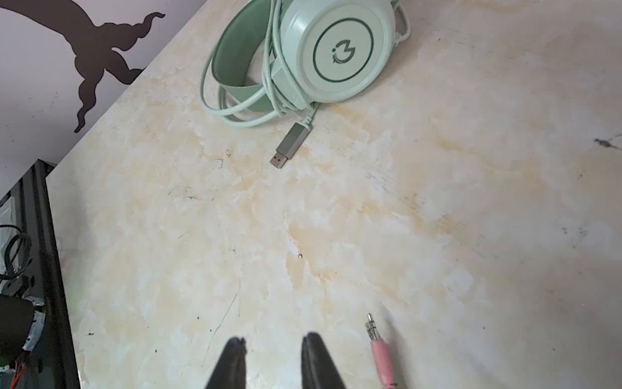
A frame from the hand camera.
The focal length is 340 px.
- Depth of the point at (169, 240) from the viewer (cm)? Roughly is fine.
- approximately 34 cm
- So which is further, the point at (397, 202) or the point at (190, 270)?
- the point at (190, 270)
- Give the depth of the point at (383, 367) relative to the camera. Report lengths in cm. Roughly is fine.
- approximately 22 cm
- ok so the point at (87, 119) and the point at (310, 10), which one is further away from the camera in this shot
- the point at (87, 119)
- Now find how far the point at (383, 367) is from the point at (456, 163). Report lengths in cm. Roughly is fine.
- approximately 14 cm
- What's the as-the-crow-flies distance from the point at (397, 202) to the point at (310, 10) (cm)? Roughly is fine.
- approximately 15 cm
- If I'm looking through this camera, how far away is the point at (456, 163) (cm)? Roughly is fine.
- approximately 26 cm
